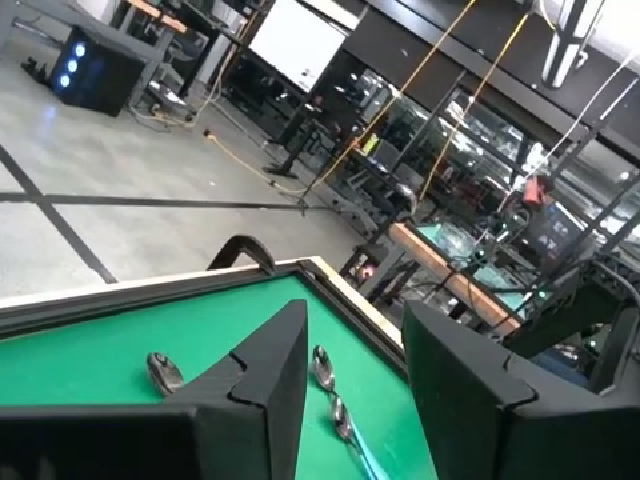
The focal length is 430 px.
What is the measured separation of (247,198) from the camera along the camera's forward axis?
348.3 cm

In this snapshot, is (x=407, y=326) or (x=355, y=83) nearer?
(x=407, y=326)

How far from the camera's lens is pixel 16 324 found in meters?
0.368

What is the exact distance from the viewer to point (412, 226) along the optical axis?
2177 mm

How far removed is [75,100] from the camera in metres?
2.835

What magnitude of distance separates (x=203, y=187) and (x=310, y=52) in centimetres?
249.3

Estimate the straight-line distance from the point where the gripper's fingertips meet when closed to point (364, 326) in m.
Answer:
0.742

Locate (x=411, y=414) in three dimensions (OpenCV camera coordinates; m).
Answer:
(0.145, 0.277, 0.683)

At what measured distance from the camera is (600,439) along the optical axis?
43 millimetres

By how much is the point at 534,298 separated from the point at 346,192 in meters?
2.853

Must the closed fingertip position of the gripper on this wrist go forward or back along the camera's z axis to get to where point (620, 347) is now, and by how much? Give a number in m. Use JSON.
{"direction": "forward", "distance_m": 0.302}

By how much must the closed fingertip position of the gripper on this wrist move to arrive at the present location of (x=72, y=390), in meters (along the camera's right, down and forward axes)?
(-0.220, 0.108, 0.252)

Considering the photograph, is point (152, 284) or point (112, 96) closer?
point (152, 284)

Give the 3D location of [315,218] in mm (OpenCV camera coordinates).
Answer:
(-47, -212, 4200)

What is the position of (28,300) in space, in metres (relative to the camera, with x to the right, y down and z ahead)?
(-0.267, 0.056, 0.390)

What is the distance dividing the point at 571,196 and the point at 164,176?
391.0 cm

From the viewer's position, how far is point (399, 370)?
766 mm

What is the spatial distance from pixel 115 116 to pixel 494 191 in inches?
141.32

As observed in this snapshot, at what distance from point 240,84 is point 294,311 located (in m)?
5.634

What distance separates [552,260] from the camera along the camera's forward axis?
3.045 meters

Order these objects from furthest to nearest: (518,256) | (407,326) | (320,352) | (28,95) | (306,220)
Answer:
(306,220) > (518,256) > (28,95) > (320,352) > (407,326)

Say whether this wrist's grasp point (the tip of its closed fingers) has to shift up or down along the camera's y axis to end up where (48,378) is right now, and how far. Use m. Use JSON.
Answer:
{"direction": "down", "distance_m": 0.096}

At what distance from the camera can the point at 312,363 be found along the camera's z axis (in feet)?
2.008

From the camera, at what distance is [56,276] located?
157.5 centimetres

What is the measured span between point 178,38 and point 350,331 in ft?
11.287

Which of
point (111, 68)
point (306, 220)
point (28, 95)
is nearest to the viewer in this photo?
point (28, 95)

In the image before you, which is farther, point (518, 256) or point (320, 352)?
point (518, 256)
